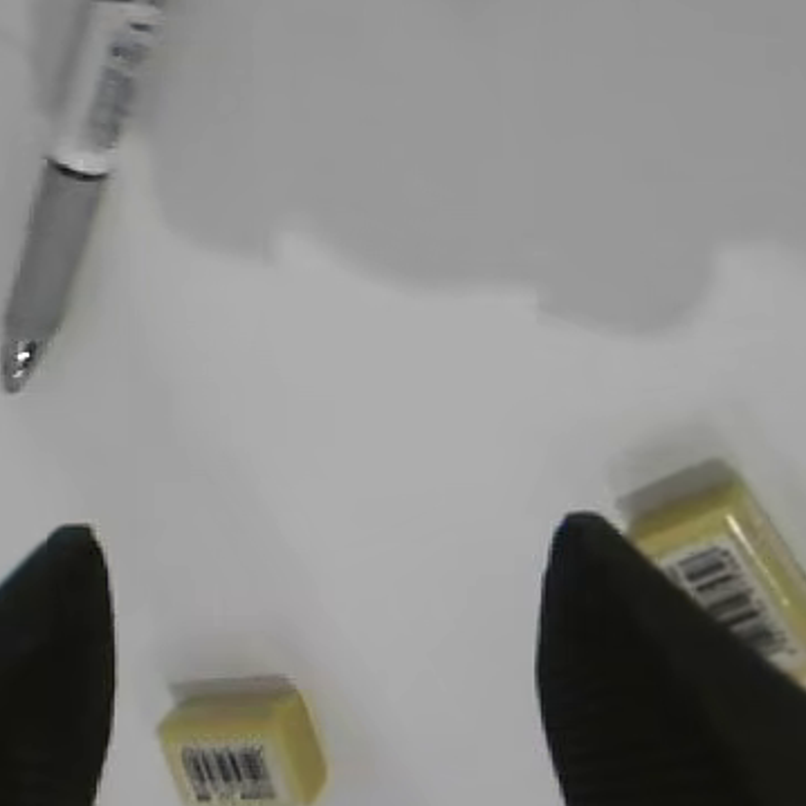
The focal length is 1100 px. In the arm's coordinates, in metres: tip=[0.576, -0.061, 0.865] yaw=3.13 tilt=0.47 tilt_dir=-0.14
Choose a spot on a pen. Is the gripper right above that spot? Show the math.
Pen: at (84, 167)
Going straight down, the gripper lands at: (537, 358)
Offset right in the image ~ -0.090 m
Offset up in the image ~ 0.026 m
Image right, in the arm's axes = (cos(yaw), sin(yaw)) = (cos(3.13), sin(3.13)) = (-1.000, 0.012)
Image up, in the arm's axes = (-sin(yaw), cos(yaw)) = (-0.012, -1.000)
Move = offset right * image right + offset up * image up = -0.090 * (-1.000, 0.012) + 0.026 * (-0.012, -1.000) = (0.090, -0.027) m
New position = tip + move = (0.576, -0.061) + (0.090, -0.027) = (0.666, -0.088) m
Length of the move = sqrt(0.090**2 + (-0.027)**2) = 0.094 m
Lined up (within 0.02 m)? 0.094 >= 0.02, so no
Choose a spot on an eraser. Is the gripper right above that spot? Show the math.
Eraser: at (241, 744)
Going straight down, the gripper lands at: (537, 358)
Offset right in the image ~ -0.052 m
Offset up in the image ~ -0.090 m
Image right, in the arm's axes = (cos(yaw), sin(yaw)) = (cos(3.13), sin(3.13)) = (-1.000, 0.012)
Image up, in the arm's axes = (-sin(yaw), cos(yaw)) = (-0.012, -1.000)
Move = offset right * image right + offset up * image up = -0.052 * (-1.000, 0.012) + (-0.090) * (-0.012, -1.000) = (0.053, 0.089) m
New position = tip + move = (0.576, -0.061) + (0.053, 0.089) = (0.629, 0.028) m
Length of the move = sqrt(0.053**2 + 0.089**2) = 0.104 m
Lined up (within 0.02 m)? 0.104 >= 0.02, so no
